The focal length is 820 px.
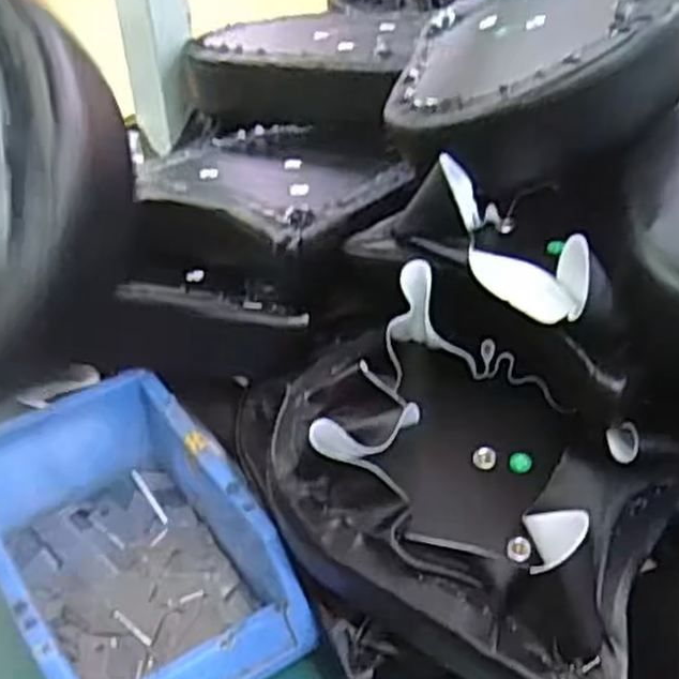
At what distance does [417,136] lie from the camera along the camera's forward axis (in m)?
0.436

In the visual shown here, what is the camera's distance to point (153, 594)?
0.442m

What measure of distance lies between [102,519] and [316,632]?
0.512ft

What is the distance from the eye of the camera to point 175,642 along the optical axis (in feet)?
1.385

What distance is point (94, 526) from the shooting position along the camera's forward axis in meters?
0.480

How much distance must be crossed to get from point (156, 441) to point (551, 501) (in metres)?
0.250

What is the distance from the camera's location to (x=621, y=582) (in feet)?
1.108

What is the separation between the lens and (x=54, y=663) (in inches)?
13.90

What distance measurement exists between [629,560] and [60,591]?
30.3 centimetres

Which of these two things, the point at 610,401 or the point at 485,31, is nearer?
the point at 610,401

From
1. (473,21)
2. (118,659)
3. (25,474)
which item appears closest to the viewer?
(118,659)

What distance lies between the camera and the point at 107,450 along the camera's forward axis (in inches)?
19.26

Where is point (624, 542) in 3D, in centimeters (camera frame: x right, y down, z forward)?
(12.9, 9.1, 35.1)

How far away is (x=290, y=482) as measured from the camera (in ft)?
1.254

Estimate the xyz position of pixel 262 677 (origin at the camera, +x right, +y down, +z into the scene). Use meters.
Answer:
(-0.038, 0.167, 0.391)

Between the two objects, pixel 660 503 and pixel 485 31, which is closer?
pixel 660 503

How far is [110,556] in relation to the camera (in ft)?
1.524

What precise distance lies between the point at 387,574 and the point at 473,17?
36.1cm

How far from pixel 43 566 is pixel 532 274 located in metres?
0.312

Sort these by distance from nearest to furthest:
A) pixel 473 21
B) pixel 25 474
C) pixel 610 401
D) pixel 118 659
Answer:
pixel 610 401 < pixel 118 659 < pixel 25 474 < pixel 473 21

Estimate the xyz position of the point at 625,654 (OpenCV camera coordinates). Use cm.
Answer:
(11.8, 12.9, 31.3)

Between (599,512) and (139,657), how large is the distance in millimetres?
246
